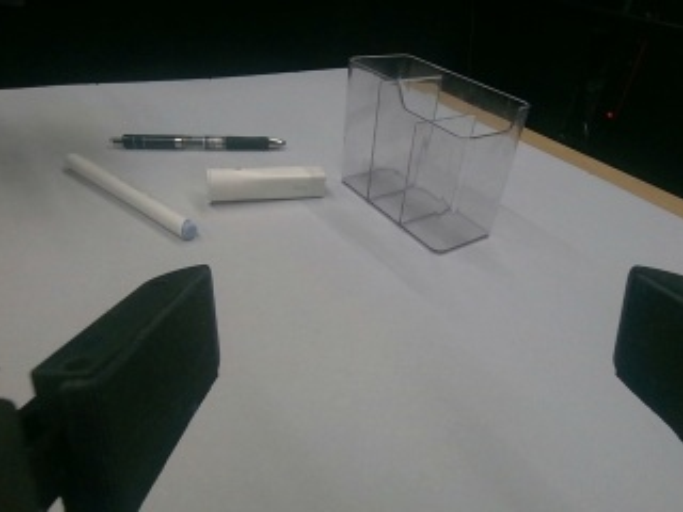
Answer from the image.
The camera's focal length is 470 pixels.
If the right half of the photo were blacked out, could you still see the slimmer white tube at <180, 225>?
Yes.
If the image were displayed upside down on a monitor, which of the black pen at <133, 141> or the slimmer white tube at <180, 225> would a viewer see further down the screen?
The black pen.
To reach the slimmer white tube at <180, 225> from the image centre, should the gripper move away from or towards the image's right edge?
Away from.
